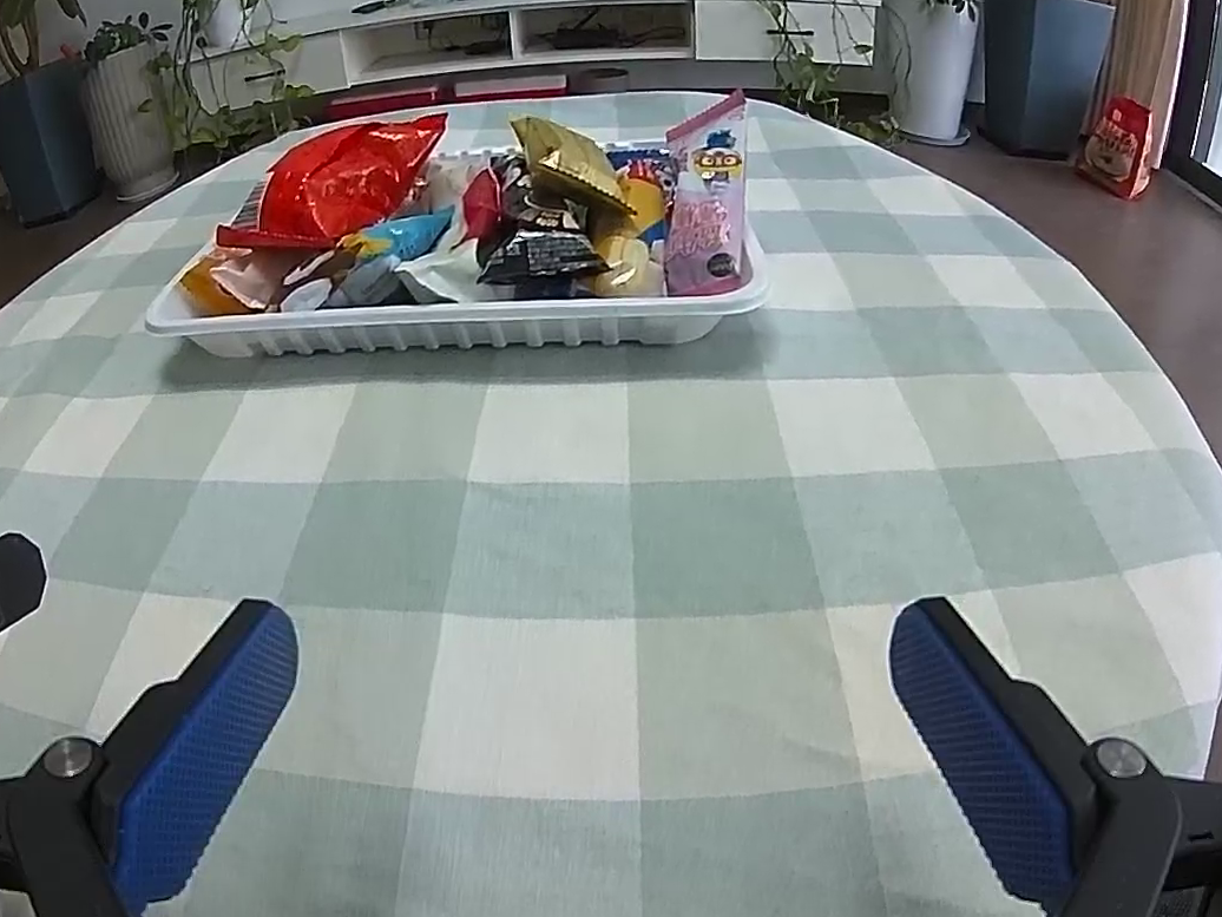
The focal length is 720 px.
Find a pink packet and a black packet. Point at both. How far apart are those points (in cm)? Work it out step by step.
Pink packet: pixel (714, 211), depth ≈ 28.8 cm
Black packet: pixel (537, 259), depth ≈ 28.1 cm
Difference in the image plane ≈ 7.5 cm
Depth difference = 28.8 - 28.1 = 0.7 cm
Distance = √(difference in the image plane² + depth difference²) = √(7.5² + 0.7²) = 7.5 cm
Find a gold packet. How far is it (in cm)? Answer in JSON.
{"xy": [572, 170], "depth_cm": 29.3}
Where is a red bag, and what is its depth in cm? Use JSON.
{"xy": [342, 188], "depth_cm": 31.5}
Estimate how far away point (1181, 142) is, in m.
1.777
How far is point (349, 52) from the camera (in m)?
1.839
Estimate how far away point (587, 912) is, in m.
0.125
